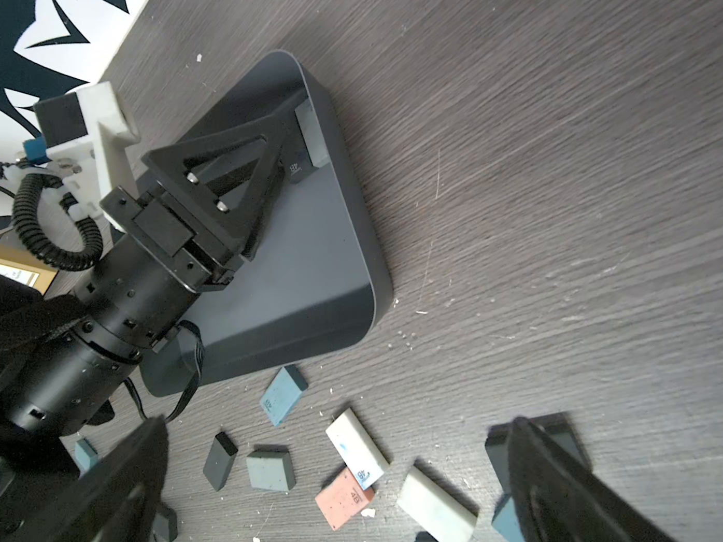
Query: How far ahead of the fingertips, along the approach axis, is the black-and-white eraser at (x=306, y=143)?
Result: 7.8 inches
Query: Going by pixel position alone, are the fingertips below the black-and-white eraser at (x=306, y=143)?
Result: Yes
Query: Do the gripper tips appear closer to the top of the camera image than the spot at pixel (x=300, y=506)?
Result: Yes
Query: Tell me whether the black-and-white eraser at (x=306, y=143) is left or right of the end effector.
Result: Left
